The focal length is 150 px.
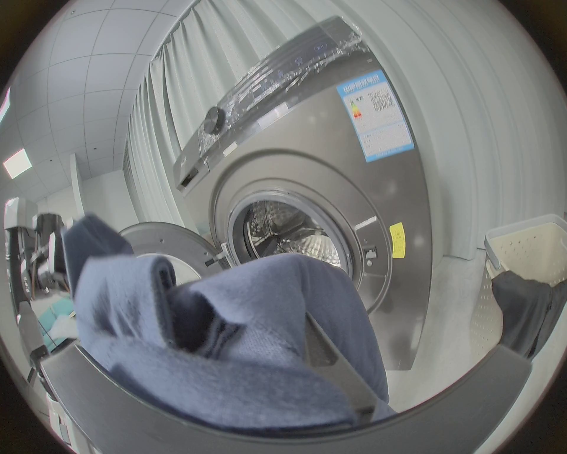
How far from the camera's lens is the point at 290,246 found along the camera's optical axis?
2.259 ft

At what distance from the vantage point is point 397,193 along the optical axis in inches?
6.86

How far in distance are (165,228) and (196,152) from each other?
0.709ft

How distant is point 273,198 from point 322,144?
0.414 ft

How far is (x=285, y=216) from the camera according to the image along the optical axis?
64.3cm

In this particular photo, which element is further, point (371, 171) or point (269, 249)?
point (269, 249)

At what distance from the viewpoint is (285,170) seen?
0.251m

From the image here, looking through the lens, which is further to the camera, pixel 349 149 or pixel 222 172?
pixel 222 172

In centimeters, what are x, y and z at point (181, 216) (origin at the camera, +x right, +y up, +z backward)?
(-89.7, 9.3, -118.7)

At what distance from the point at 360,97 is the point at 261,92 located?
0.151m

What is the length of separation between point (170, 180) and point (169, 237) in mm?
1129

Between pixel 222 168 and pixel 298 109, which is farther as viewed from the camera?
pixel 222 168

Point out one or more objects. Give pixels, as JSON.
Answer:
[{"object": "black garment", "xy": [526, 313]}, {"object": "blue garment", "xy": [237, 332]}]

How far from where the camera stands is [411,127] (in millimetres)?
134

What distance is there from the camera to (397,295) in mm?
222

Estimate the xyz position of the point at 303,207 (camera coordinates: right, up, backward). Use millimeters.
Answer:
(32, 32, -258)

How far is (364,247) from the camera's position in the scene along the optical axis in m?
0.232

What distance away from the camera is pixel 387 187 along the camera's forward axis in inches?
7.03
